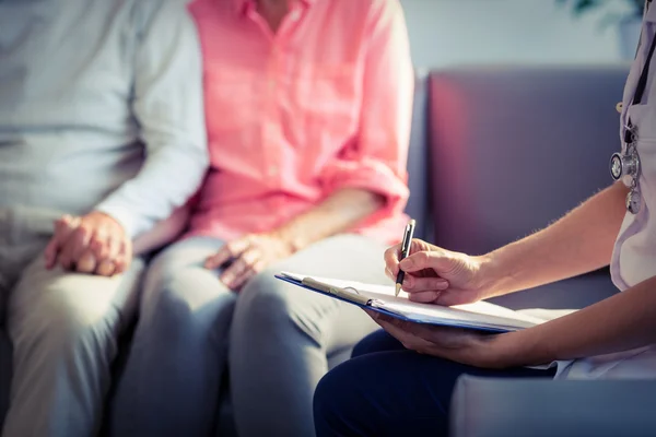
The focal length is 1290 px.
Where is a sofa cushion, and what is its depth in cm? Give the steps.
Pixel: (520, 158)
Endpoints: (503, 303), (534, 67)
Size in the image = √((534 - 503)² + (303 - 67)²) = 238 px
Actual size ≈ 42.0 cm
Distance from the camera = focal length × actual size / size in the image = 1290 × 42.0 / 238 = 227.6 cm
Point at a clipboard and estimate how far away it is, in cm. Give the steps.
Pixel: (416, 309)
Endpoints: (276, 276), (538, 322)
Size in the image = √((538 - 276)² + (322 - 276)²) = 266 px
Actual size ≈ 31.1 cm
Distance from the camera = focal length × actual size / size in the image = 1290 × 31.1 / 266 = 150.8 cm
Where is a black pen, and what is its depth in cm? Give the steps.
Pixel: (405, 252)
Endpoints: (396, 295), (411, 220)
Size in the image = √((411 - 396)² + (295 - 220)²) = 76 px
Actual size ≈ 9.8 cm
Distance from the camera = focal length × actual size / size in the image = 1290 × 9.8 / 76 = 166.3 cm
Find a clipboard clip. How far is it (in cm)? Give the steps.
Pixel: (338, 292)
Endpoints: (302, 281), (371, 302)
Size in the image = √((371 - 302)² + (302 - 281)²) = 72 px
Actual size ≈ 8.4 cm
Distance from the camera = focal length × actual size / size in the image = 1290 × 8.4 / 72 = 150.5 cm
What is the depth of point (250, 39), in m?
2.325
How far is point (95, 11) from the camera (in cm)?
233.7
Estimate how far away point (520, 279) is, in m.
1.705
